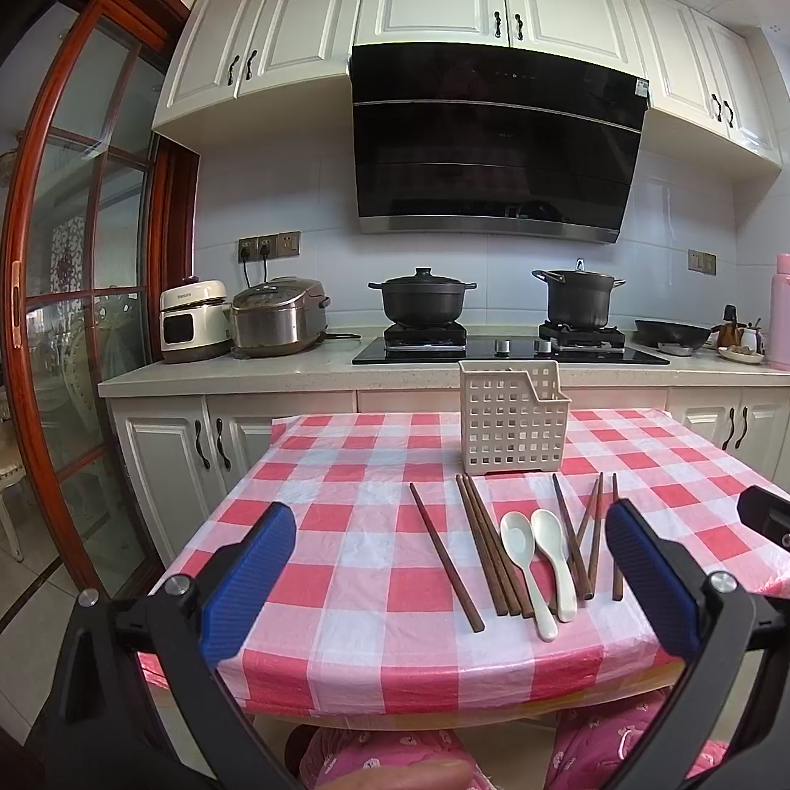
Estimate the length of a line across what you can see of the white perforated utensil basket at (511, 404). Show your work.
Actual size ≈ 14.7 cm
Opposite edges: (461, 419), (567, 416)
Size in pixels = √((567 − 461)² + (419 − 416)²) = 106 px
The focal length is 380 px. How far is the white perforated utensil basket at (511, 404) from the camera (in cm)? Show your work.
Depth = focal length × actual size ÷ size in pixels = 380 × 14.7 ÷ 106 = 52.7 cm
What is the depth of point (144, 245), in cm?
97.9
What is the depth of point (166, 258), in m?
1.097
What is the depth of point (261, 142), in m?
1.067
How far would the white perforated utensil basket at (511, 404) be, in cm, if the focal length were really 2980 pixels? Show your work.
Depth = focal length × actual size ÷ size in pixels = 2980 × 14.7 ÷ 106 = 413.3 cm
